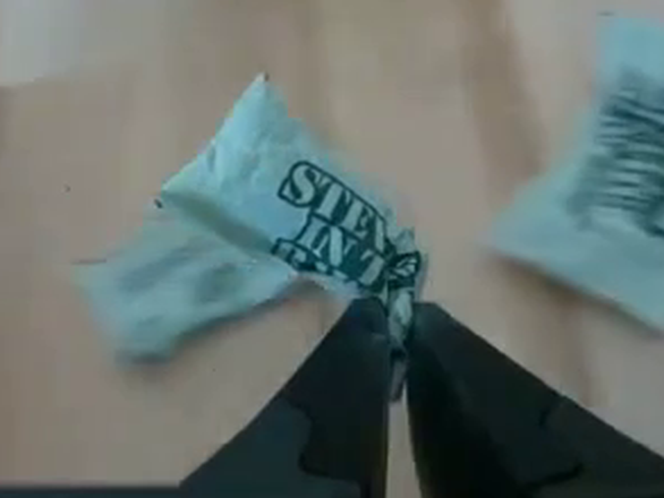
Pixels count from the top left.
| nearer to lens (point [642, 50] / point [82, 30]) | point [642, 50] |
| closer: point [55, 306] or point [467, 399] | point [467, 399] |
| point [100, 112] z distance from camera | 0.171 metres |
| range to point [44, 32] | 0.186 metres |
| point [327, 53] camera depth | 0.165 metres |
